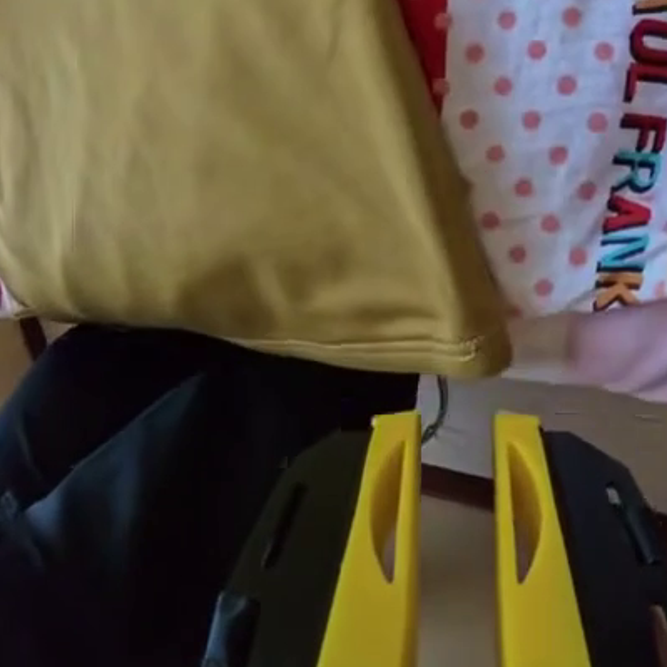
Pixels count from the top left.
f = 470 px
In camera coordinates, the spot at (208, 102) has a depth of 243 millimeters.
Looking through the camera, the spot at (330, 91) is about 205 millimeters away.
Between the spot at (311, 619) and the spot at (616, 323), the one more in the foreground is the spot at (311, 619).
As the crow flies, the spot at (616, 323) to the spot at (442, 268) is 92 millimeters.
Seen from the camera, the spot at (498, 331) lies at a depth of 216 millimeters.
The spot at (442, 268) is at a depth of 206 millimeters.
